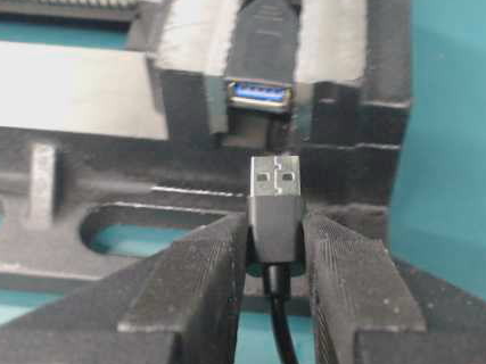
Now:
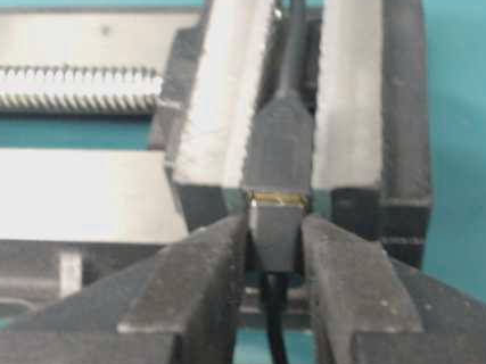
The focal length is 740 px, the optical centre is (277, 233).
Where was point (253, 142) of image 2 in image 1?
[237, 36]
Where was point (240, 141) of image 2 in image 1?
[224, 34]
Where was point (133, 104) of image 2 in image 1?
[114, 0]
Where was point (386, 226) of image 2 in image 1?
[365, 128]
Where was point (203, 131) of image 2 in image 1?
[187, 22]
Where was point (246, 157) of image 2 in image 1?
[229, 49]
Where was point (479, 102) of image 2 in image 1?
[457, 37]
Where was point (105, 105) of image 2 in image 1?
[85, 0]
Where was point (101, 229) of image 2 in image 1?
[77, 120]
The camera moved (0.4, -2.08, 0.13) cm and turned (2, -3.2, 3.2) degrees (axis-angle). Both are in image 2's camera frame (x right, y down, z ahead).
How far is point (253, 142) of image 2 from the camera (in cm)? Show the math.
In image 1: (237, 36)
Lens distortion: small
With the camera's turn undone = (237, 36) rotated by (-2, 3.2, -3.2) degrees = (268, 65)
Shift in y = 65 - 142 = -77 px
Pixels from centre = 65 - 233 = -168 px
Depth = (focal length * move down - pixels from centre * move ahead) / shift = (740 * (-2.08) - (-168) * 0.13) / (-77) = (-1539.2 - (-21.84)) / (-77) = -1517.36 / (-77) = 19.7 cm
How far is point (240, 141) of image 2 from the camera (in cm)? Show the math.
In image 1: (224, 34)
Lens distortion: small
With the camera's turn undone = (224, 34) rotated by (-2, 3.2, -3.2) degrees = (256, 64)
Shift in y = 64 - 141 = -77 px
Pixels from centre = 64 - 233 = -169 px
Depth = (focal length * move down - pixels from centre * move ahead) / shift = (740 * (-2.08) - (-169) * 0.13) / (-77) = (-1539.2 - (-21.97)) / (-77) = -1517.23 / (-77) = 19.7 cm
